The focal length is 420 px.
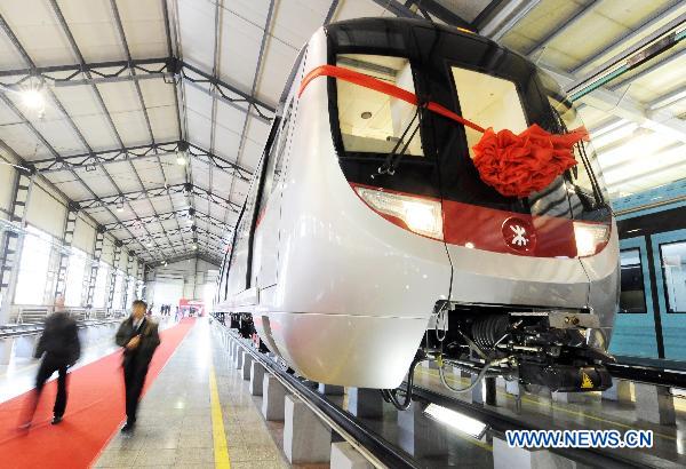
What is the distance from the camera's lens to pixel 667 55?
7230 mm

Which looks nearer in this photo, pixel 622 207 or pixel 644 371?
pixel 644 371

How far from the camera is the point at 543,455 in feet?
6.61

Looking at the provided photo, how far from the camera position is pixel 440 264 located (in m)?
1.84

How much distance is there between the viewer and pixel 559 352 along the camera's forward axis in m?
1.82

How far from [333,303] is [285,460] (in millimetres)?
2430

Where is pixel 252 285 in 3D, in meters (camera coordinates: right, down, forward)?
(-0.75, 0.42, 3.46)

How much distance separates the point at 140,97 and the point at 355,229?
47.5 feet

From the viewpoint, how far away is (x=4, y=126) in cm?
1446

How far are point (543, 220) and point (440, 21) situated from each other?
590cm

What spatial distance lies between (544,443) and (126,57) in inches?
542

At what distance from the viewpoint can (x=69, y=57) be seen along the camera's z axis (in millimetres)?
11586

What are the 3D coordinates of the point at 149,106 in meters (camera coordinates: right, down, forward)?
(-6.74, -4.43, 14.65)

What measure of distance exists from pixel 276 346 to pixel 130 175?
1997cm

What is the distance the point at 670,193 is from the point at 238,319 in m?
6.53

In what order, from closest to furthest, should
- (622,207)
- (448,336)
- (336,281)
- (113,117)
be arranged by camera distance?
1. (336,281)
2. (448,336)
3. (622,207)
4. (113,117)

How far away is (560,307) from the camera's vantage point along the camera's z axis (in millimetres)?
2055

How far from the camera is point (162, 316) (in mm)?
39812

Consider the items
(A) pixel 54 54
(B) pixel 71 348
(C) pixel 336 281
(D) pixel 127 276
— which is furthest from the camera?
(D) pixel 127 276

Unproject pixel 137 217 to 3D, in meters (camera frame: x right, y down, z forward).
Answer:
(-13.13, -1.06, 26.95)

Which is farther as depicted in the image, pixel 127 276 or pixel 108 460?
pixel 127 276

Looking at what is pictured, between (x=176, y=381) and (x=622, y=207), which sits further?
(x=176, y=381)

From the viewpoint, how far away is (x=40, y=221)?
19.2 metres
